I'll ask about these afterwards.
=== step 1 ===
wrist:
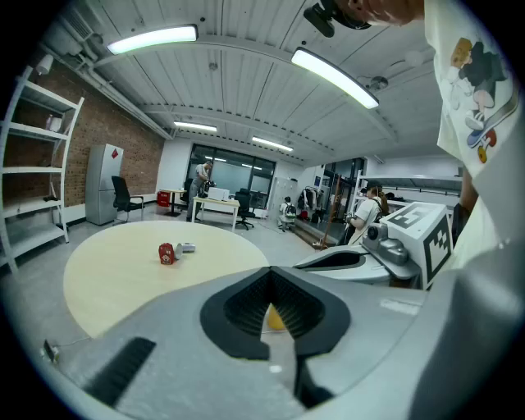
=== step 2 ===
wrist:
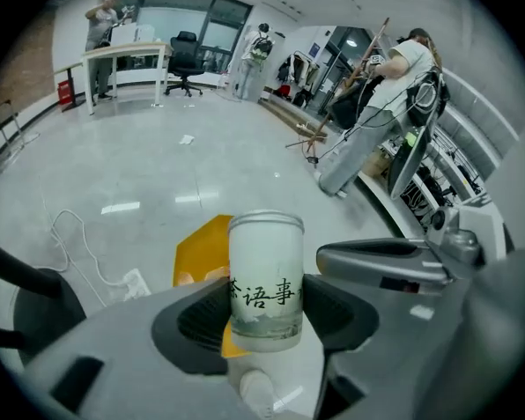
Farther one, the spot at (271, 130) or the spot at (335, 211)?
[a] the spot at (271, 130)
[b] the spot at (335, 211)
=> a
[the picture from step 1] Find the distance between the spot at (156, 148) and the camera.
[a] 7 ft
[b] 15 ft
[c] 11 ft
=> c
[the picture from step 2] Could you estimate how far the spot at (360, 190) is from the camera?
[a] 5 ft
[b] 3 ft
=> a
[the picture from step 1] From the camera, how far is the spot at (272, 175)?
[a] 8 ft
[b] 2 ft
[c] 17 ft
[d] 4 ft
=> c
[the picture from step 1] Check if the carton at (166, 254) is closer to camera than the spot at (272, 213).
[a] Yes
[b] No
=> a
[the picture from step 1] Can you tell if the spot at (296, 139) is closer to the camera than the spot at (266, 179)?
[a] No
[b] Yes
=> b
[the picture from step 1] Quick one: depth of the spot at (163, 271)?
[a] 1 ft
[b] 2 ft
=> a
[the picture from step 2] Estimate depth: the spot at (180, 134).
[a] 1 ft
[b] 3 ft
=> b
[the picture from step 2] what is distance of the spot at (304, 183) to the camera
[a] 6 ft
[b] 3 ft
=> b
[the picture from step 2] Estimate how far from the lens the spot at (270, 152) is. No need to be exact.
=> 4 ft
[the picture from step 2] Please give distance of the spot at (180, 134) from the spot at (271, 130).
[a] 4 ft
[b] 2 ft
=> a
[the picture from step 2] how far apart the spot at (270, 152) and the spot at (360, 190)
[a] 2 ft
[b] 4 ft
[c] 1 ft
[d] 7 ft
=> b
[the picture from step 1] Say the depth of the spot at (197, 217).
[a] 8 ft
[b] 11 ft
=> b
